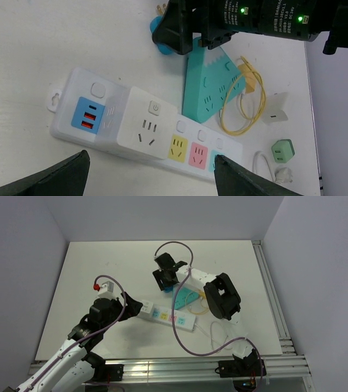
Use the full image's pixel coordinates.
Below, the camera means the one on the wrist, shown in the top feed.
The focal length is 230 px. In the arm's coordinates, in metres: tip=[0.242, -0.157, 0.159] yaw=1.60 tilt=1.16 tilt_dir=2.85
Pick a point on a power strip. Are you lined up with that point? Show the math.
Power strip: pixel (149, 133)
Going straight down, the gripper lands at: (80, 163)
Error right in the picture ≈ 0.036 m
Error up in the picture ≈ 0.028 m
Picture right, in the arm's axes = (cos(yaw), sin(yaw)) = (cos(1.60), sin(1.60)) = (-0.029, 1.000)
Picture up, in the arm's axes = (-sin(yaw), cos(yaw)) = (-1.000, -0.029)
Move = error right · picture right + error up · picture up = 0.036 · (-0.029, 1.000) + 0.028 · (-1.000, -0.029) = (-0.029, 0.035) m
Goal = tip + move = (0.242, -0.157) + (-0.029, 0.035) = (0.213, -0.122) m
Distance to move = √((-0.029)² + 0.035²) = 0.045 m
Lined up (within 0.02 m)? 0.045 ≥ 0.02, so no
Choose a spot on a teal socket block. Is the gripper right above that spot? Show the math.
Teal socket block: pixel (211, 86)
Going straight down, the gripper lands at: (80, 163)
Error right in the picture ≈ 0.177 m
Error up in the picture ≈ 0.122 m
Picture right, in the arm's axes = (cos(yaw), sin(yaw)) = (cos(1.60), sin(1.60)) = (-0.029, 1.000)
Picture up, in the arm's axes = (-sin(yaw), cos(yaw)) = (-1.000, -0.029)
Move = error right · picture right + error up · picture up = 0.177 · (-0.029, 1.000) + 0.122 · (-1.000, -0.029) = (-0.127, 0.173) m
Goal = tip + move = (0.242, -0.157) + (-0.127, 0.173) = (0.115, 0.016) m
Distance to move = √((-0.127)² + 0.173²) = 0.215 m
Lined up (within 0.02 m)? 0.215 ≥ 0.02, so no
